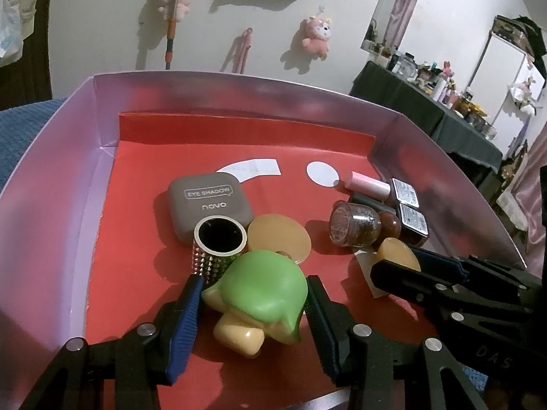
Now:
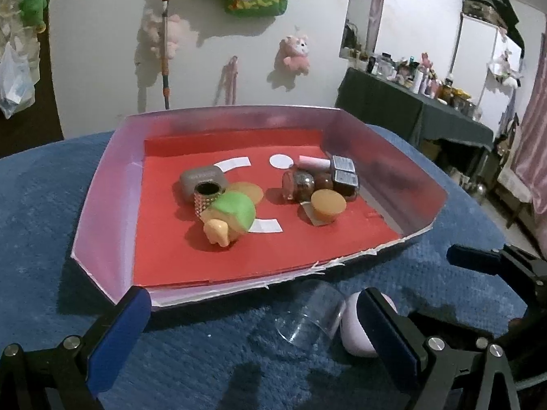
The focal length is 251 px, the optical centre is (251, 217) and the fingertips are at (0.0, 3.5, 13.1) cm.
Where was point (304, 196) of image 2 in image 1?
[363, 243]
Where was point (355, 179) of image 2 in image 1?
[423, 221]
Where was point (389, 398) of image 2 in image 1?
out of view
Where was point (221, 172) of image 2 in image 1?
[237, 184]
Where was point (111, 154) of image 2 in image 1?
[58, 133]
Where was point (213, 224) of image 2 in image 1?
[236, 333]
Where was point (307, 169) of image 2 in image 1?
[365, 198]
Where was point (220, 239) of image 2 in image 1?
[247, 354]
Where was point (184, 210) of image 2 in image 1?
[172, 257]
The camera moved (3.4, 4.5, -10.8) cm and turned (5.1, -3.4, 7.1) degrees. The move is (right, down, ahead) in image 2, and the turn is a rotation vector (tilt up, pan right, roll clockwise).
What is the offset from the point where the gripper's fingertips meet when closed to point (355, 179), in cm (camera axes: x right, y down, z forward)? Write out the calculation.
Match in image 1: (423, 221)
Lens distortion: too large to triangulate
Estimated depth: about 27.9 cm
Right of the camera: about 12.4 cm
Down from the camera: about -4.6 cm
Offset = (right, down, depth) - fingertips = (12.4, -4.6, 27.9) - (0.0, 3.5, 13.1) = (12.4, -8.1, 14.8) cm
Would the fingertips close on that exact spot? no
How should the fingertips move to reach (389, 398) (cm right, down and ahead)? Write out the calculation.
Match in image 1: out of view, so can't triangulate
Estimated depth: about 12.1 cm
Right of the camera: about 9.6 cm
Down from the camera: about 12.7 cm
Offset = (right, down, depth) - fingertips = (9.6, 12.7, 12.1) - (0.0, 3.5, 13.1) = (9.6, 9.2, -1.0) cm
Would the fingertips close on that exact spot? no
